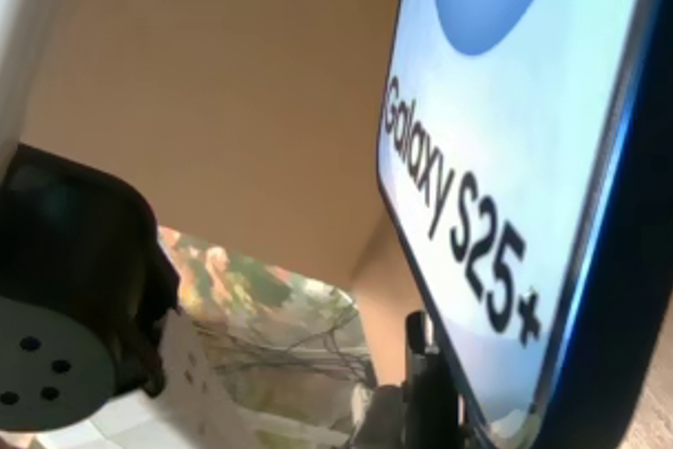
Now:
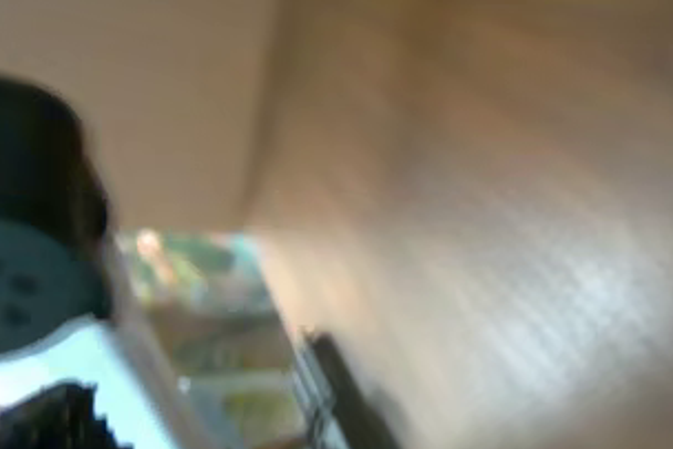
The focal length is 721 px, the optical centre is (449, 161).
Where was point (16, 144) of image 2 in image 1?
moved
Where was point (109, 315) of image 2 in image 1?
moved
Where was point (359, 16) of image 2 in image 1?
hidden
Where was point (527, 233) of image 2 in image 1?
out of view
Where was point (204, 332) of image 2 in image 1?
[239, 358]
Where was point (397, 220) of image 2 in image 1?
hidden
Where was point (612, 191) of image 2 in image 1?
out of view
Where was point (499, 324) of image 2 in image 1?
out of view
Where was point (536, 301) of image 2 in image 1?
out of view
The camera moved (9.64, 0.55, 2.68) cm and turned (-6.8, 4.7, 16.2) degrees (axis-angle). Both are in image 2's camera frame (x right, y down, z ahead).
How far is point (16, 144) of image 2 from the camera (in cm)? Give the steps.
Match in image 1: it moved, so can't triangulate
Depth: about 23.8 cm
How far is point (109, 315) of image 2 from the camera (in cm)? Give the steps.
Match in image 1: it moved, so can't triangulate
Depth: about 25.5 cm
